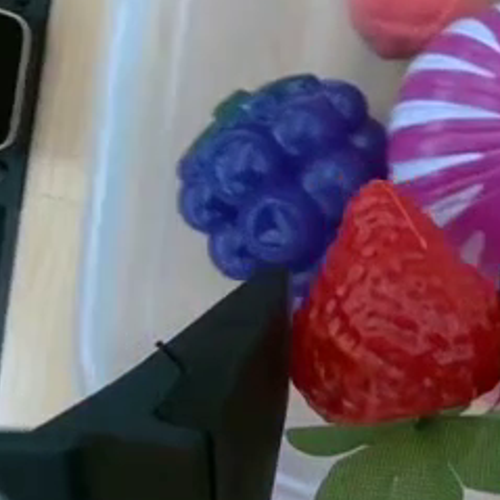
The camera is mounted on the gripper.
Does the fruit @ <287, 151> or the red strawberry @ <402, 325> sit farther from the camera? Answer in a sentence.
When the fruit @ <287, 151> and the red strawberry @ <402, 325> are compared by camera distance, the farther is the fruit.

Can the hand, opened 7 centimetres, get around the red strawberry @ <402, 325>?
Yes.

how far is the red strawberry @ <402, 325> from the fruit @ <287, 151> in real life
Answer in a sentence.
The real-world distance between the fruit @ <287, 151> and the red strawberry @ <402, 325> is approximately 4.7 centimetres.

